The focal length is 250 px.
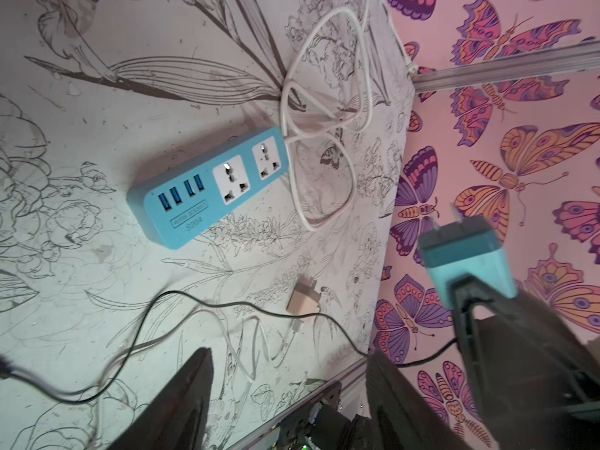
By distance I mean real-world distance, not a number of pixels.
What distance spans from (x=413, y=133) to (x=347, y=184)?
40.6 cm

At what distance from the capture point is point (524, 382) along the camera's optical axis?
149mm

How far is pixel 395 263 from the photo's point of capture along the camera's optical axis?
2.386ft

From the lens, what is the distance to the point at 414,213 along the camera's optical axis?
0.71 m

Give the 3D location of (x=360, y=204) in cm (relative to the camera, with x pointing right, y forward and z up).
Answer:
(12.5, 53.5, 4.0)

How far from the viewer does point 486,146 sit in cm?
63.7

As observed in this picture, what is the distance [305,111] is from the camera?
0.35 meters

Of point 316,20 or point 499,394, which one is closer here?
point 499,394

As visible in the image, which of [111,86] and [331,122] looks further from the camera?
[331,122]

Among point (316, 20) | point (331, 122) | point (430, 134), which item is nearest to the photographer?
point (316, 20)

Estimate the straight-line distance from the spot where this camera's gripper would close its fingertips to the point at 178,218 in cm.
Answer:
14.5

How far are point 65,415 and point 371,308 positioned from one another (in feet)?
2.02

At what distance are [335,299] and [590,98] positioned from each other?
0.66 metres

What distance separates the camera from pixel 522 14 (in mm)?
505

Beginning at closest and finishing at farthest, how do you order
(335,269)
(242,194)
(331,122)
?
(242,194) → (331,122) → (335,269)

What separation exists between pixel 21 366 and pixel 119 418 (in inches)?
3.53

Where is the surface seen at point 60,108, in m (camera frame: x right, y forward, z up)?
(-0.152, 0.153, 0.070)

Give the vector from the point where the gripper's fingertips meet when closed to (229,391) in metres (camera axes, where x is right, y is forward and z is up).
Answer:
(-0.082, 0.211, -0.140)

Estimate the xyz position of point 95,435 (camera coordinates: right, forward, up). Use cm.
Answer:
(-16.2, 19.6, -15.6)

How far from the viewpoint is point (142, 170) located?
0.20m

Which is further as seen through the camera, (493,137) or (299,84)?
(493,137)

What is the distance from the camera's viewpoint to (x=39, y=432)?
0.17 metres

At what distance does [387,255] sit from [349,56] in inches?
19.80

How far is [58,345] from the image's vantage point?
0.17m

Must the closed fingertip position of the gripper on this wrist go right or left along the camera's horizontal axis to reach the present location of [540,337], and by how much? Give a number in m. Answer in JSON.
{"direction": "right", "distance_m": 0.135}

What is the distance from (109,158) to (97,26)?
0.267 ft

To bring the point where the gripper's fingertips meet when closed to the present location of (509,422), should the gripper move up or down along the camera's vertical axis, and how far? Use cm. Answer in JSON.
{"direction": "down", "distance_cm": 5.7}
